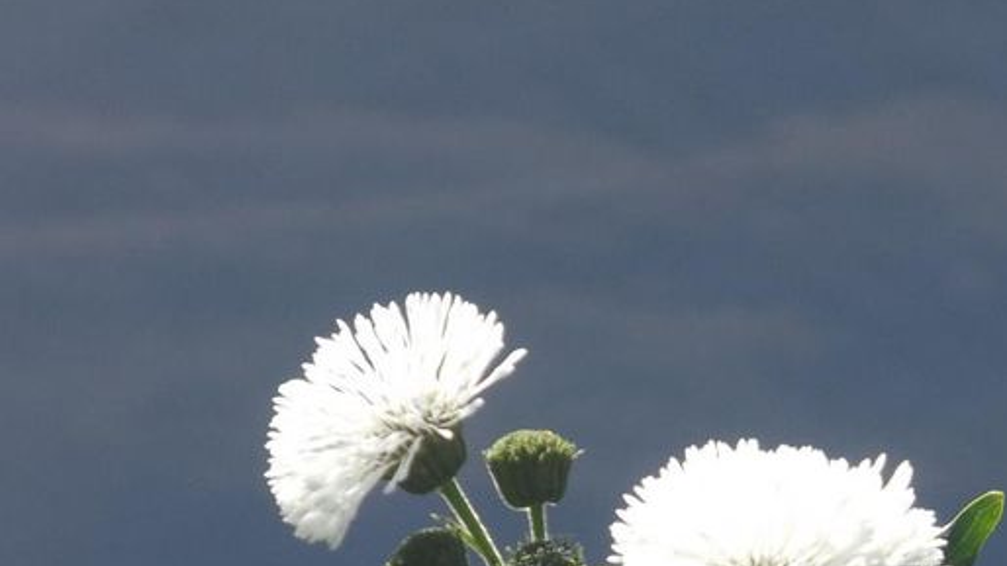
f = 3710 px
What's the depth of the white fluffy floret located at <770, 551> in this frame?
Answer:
The depth is 8.7 inches.
